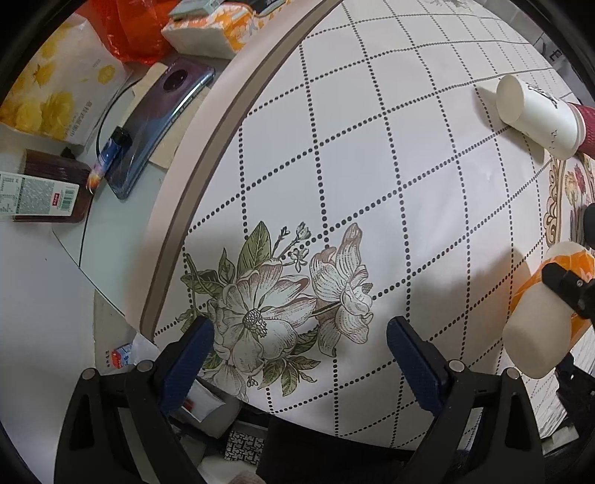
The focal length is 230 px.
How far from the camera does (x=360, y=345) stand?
16.2cm

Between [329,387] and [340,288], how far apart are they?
8.7 cm

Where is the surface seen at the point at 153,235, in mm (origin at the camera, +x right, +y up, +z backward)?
(-134, 16, -178)

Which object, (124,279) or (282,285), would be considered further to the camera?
(124,279)

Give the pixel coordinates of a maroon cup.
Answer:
(589,126)

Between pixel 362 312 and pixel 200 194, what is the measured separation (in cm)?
15.7

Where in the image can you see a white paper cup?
(536,112)

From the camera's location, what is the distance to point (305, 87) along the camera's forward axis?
155 millimetres

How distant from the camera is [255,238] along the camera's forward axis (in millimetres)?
167

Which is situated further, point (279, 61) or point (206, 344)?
point (279, 61)

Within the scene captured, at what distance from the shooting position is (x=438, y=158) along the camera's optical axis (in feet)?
0.478

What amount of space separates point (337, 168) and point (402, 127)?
67 mm

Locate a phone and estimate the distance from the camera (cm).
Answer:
(164, 119), 16.4 cm

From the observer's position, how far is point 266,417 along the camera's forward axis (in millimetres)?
557

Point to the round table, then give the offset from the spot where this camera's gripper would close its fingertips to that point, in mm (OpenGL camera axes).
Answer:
(372,149), offset (55, 112, -22)

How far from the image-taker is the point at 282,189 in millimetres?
162

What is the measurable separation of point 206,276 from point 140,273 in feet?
0.259

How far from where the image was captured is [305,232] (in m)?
0.163

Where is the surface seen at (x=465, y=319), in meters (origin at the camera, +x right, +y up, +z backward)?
(0.142, -0.057, -0.150)

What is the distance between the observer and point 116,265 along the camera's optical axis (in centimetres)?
19.0

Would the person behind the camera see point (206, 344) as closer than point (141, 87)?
Yes
